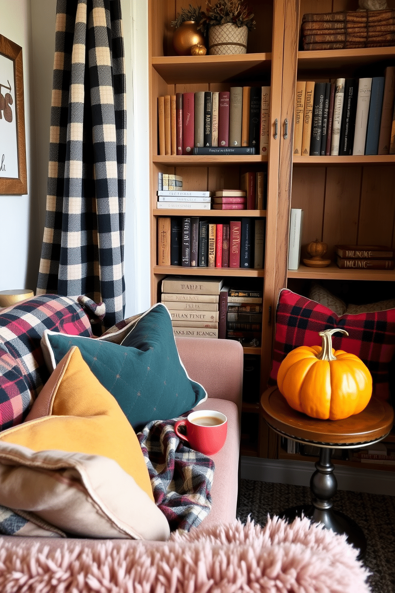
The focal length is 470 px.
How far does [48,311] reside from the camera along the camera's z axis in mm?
1223

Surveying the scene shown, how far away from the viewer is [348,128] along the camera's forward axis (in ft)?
6.05

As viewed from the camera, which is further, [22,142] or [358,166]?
[358,166]

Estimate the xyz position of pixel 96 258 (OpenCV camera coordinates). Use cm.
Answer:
(-38, -14, 176)

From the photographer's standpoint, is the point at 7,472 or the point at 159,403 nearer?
the point at 7,472

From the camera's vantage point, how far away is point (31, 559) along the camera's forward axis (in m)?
0.50

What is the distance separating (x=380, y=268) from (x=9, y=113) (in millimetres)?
1495

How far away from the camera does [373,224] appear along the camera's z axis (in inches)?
82.0

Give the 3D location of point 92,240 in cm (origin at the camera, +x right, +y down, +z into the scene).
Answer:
(-39, -21, 175)

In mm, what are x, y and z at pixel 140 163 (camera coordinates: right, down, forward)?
(-230, -539, 1898)

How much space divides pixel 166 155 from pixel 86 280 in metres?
0.64

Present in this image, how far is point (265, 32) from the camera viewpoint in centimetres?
200

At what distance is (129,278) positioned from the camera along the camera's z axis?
6.28ft

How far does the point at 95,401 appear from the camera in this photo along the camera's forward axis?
2.90ft

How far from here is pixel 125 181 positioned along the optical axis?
179cm

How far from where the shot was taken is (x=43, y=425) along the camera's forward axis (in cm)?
73

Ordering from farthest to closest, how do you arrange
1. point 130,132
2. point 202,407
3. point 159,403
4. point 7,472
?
1. point 130,132
2. point 202,407
3. point 159,403
4. point 7,472

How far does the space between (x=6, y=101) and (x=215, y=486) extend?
1339 mm

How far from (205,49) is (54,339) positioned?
1.40 meters

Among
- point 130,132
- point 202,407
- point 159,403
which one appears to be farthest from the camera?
point 130,132

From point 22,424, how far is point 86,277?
1.07 m

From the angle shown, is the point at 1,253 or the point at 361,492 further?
the point at 361,492

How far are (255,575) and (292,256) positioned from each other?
1567 millimetres
